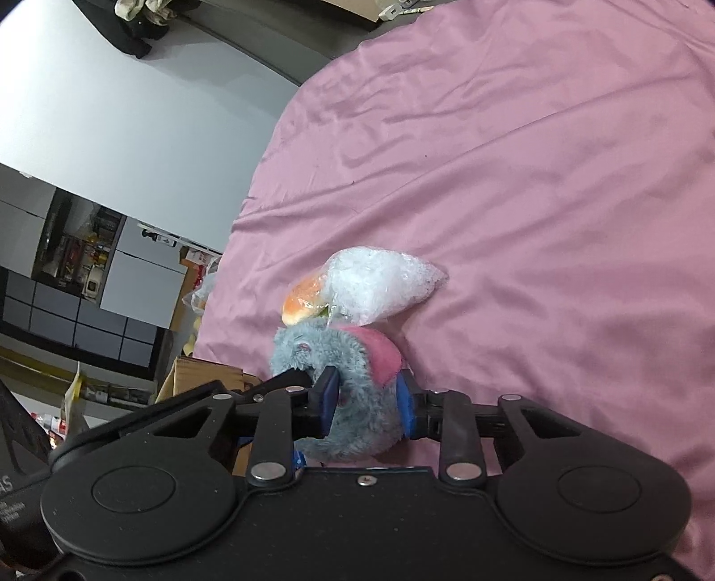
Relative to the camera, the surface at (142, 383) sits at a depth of 255.5 cm.
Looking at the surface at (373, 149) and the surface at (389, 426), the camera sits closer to the surface at (389, 426).
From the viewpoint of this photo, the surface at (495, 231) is 17.4 cm away.
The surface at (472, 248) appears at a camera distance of 18.3 cm.
